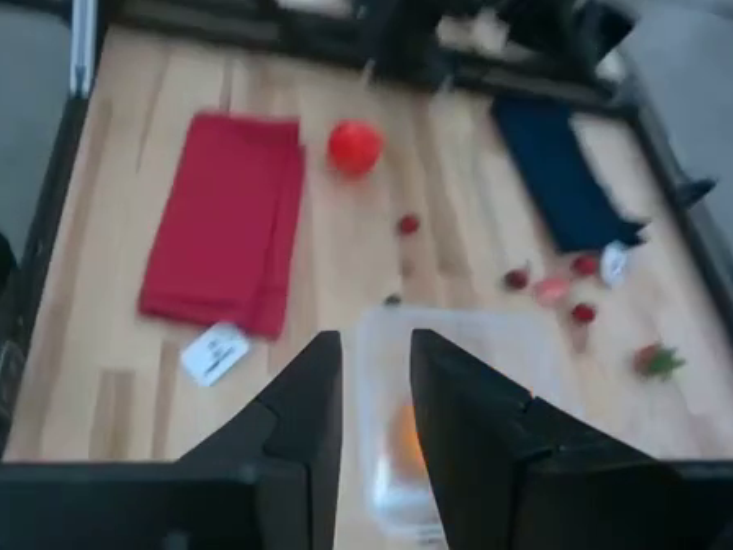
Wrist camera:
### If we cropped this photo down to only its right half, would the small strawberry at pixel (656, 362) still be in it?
yes

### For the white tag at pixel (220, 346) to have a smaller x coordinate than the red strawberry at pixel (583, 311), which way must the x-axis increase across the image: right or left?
right

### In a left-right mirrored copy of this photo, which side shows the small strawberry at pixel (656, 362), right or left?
left

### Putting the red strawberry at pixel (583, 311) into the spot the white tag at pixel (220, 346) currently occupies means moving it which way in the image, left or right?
left

